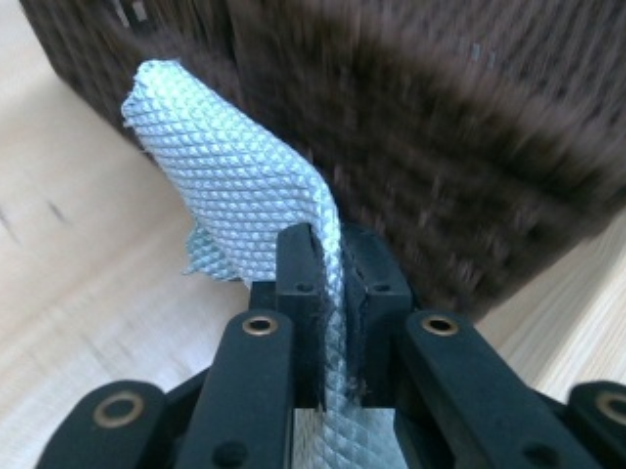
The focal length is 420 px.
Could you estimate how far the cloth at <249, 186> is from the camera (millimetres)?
110
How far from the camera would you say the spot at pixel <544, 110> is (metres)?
0.079
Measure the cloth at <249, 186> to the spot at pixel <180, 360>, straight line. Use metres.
0.088
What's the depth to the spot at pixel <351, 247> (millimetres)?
93
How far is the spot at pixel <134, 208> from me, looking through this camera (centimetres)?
19.5
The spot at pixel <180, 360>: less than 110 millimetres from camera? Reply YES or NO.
NO
